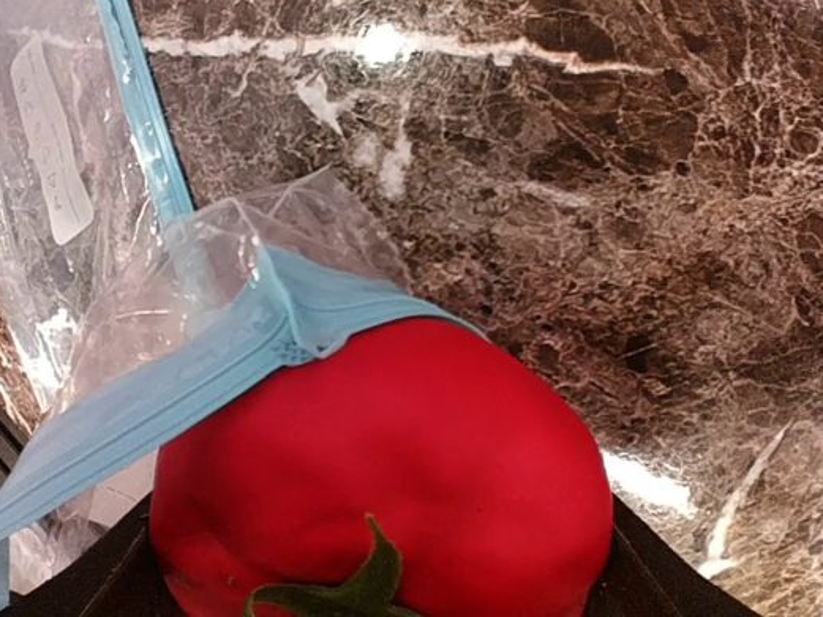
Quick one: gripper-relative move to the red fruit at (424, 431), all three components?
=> Right: 5 millimetres, up: 38 millimetres and back: 14 millimetres.
